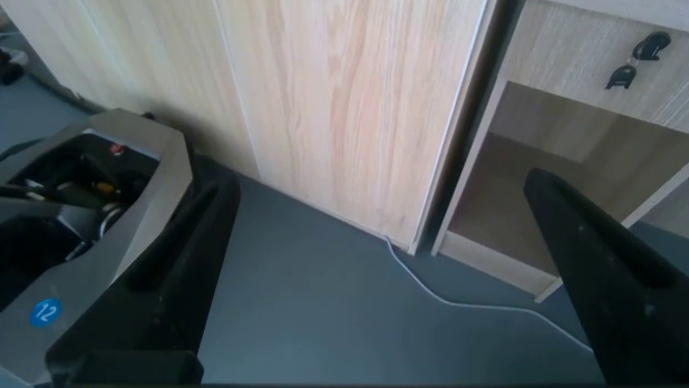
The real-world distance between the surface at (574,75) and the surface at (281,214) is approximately 0.794 m.
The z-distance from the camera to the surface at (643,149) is 0.643 m.
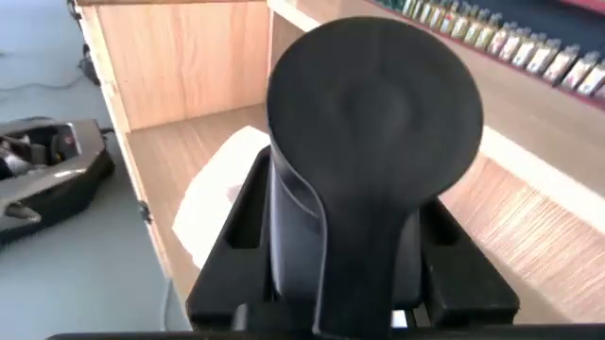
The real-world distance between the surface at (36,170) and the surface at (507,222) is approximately 1.350 m.
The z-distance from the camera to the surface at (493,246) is 0.510 m.
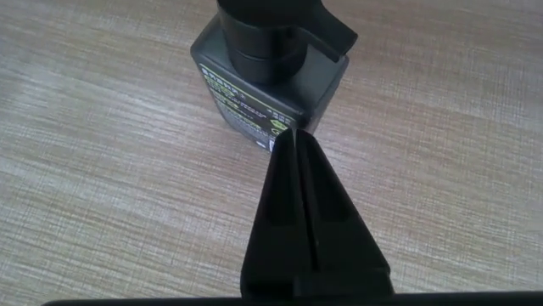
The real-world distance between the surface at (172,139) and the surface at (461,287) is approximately 0.219 m.
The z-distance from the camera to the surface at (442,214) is 0.190 m.
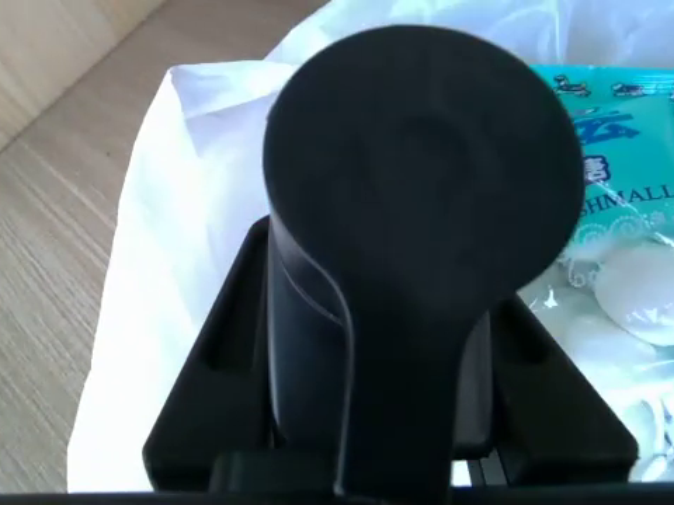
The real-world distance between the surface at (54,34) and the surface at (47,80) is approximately 0.034 m.
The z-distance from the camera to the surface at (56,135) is 0.314 m.
